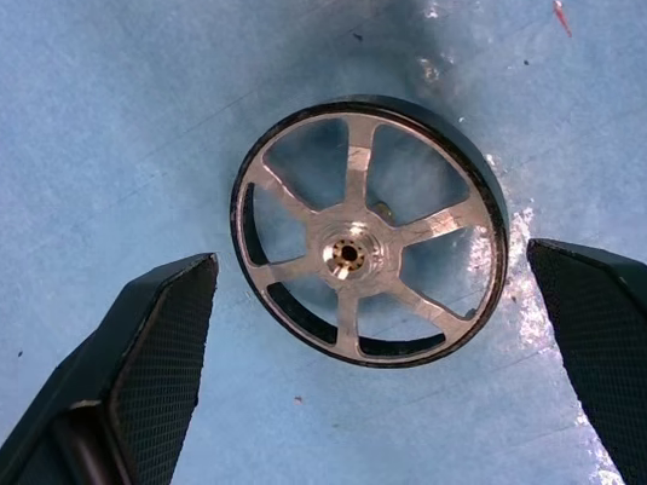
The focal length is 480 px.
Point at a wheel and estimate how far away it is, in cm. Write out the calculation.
Location: (356, 246)
Endpoints: (232, 231), (507, 231)
Span in the image = 507 − 232 = 275 px
Actual span ≈ 8.1 cm
Depth = focal length × actual span / span in the image = 480 × 8.1 / 275 = 14.1 cm
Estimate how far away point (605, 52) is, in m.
0.14
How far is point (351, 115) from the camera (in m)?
0.12
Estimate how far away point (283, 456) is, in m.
0.20
